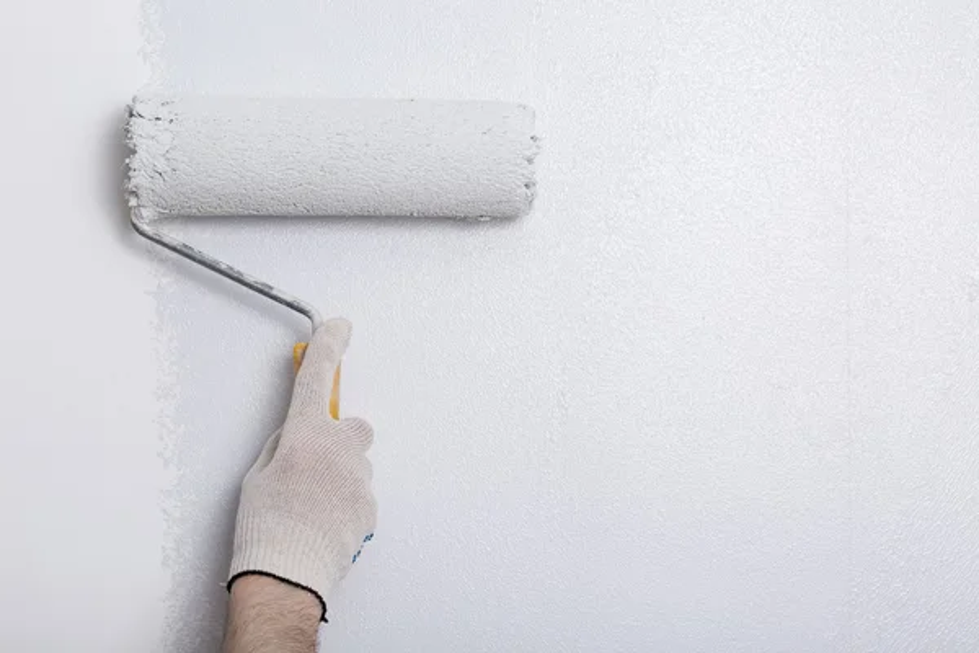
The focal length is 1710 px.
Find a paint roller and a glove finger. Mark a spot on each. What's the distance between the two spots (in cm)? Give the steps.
Paint roller: at (322, 165), depth ≈ 105.5 cm
Glove finger: at (320, 366), depth ≈ 107.1 cm
Gap in the image plane ≈ 12.4 cm
Depth gap = 107.1 − 105.5 = 1.6 cm
Distance = √(gap in the image plane² + depth gap²) = √(12.4² + 1.6²) = 12.5 cm
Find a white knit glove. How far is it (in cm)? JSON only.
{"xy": [307, 484], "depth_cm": 106.5}
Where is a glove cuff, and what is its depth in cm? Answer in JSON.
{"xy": [286, 554], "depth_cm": 105.1}
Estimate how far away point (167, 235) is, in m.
1.08
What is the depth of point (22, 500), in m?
1.10
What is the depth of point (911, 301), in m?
1.14
